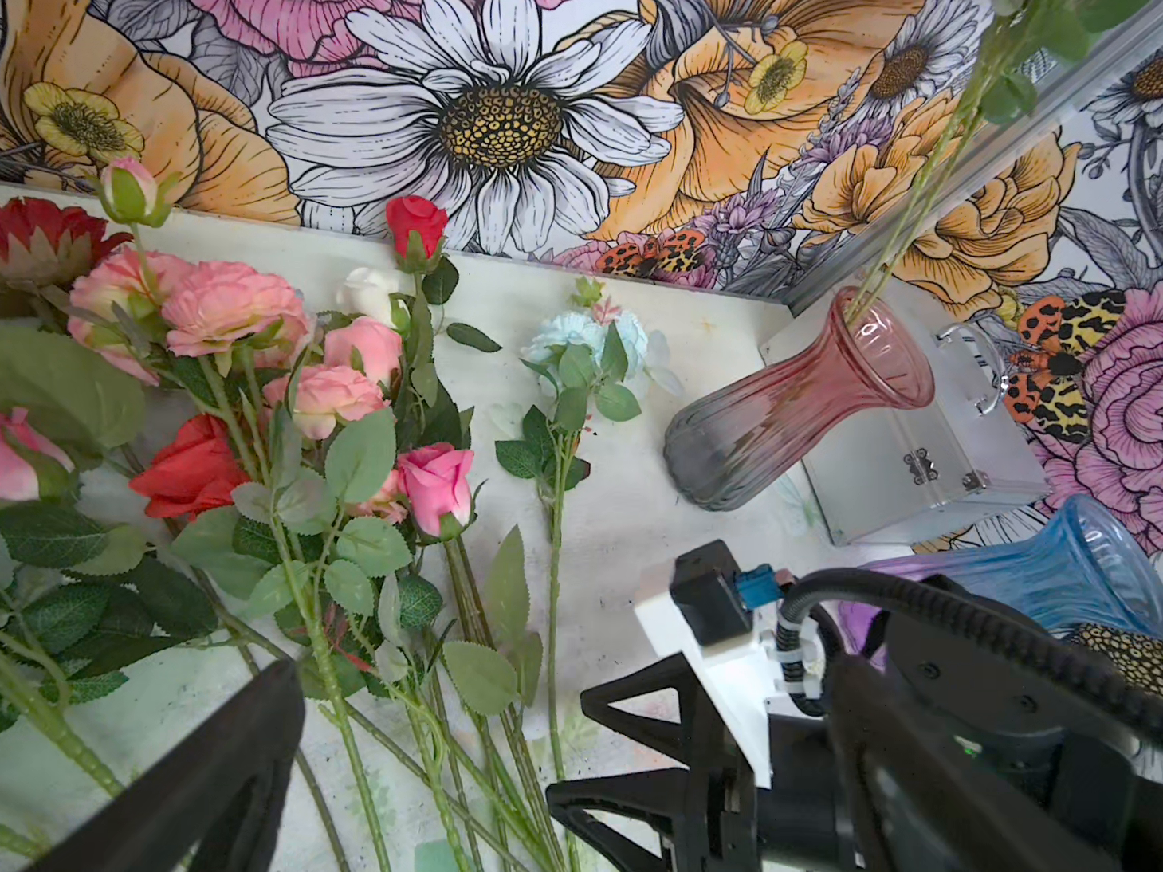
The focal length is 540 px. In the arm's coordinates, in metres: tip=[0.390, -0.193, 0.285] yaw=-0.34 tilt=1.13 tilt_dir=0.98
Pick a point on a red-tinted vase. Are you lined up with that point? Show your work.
Red-tinted vase: at (751, 428)
Spot straight below the gripper: (343, 749)
Gap right in the image ≈ 0.272 m
Gap up in the image ≈ 0.219 m
Image right, in the arm's axes = (cos(yaw), sin(yaw)) = (cos(-0.34), sin(-0.34)) = (0.943, -0.333)
Image up, in the arm's axes = (-sin(yaw), cos(yaw)) = (0.333, 0.943)
Move = gap right * image right + gap up * image up = 0.272 * (0.943, -0.333) + 0.219 * (0.333, 0.943) = (0.329, 0.116) m
Target = tip + move = (0.390, -0.193) + (0.329, 0.116) = (0.719, -0.077) m
Distance to move = sqrt(0.329^2 + 0.116^2) = 0.349 m
Lined up (within 0.02 m)? 0.349 >= 0.02, so no
